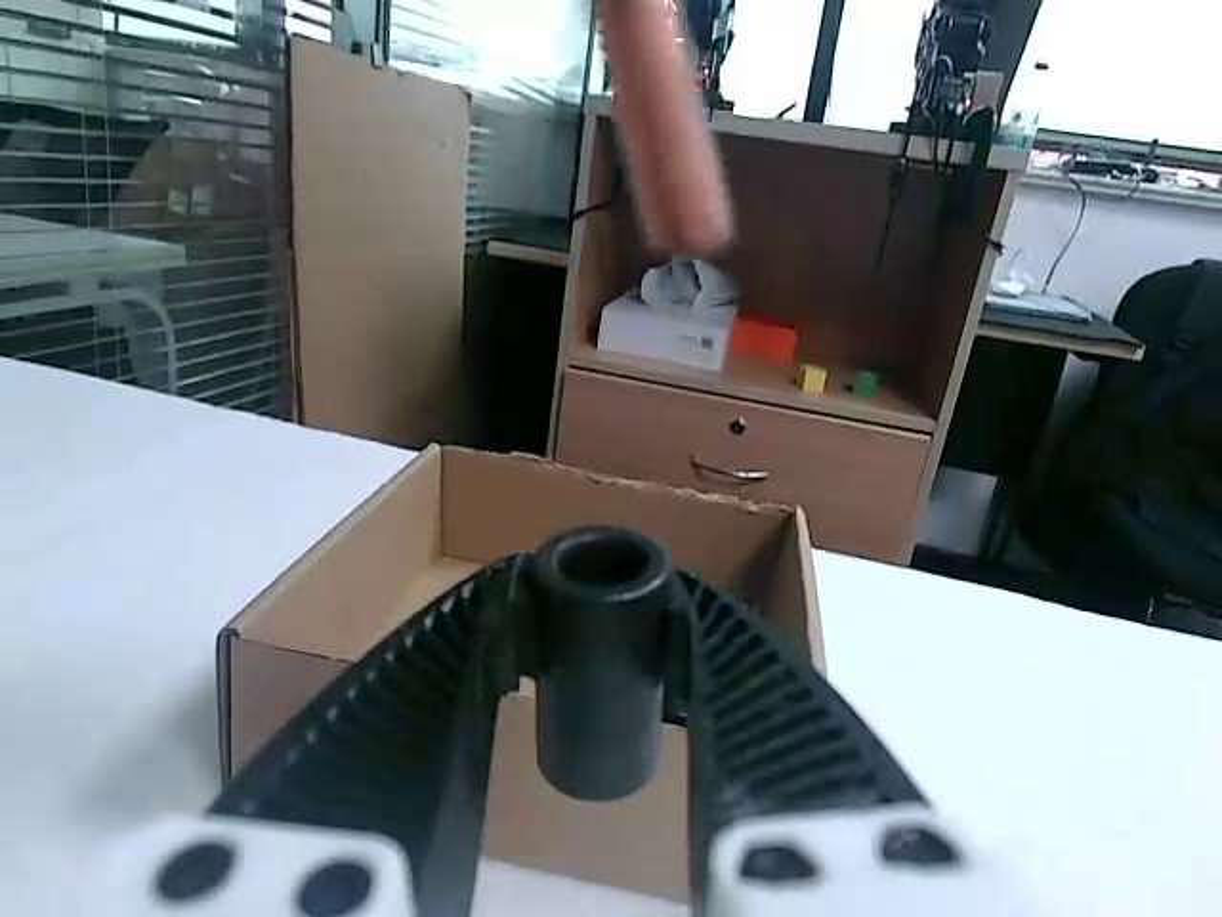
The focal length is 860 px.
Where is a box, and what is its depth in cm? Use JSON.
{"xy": [684, 335], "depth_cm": 108.7}
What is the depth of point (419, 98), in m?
1.09
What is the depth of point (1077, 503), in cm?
141.2
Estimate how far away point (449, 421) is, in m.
1.37
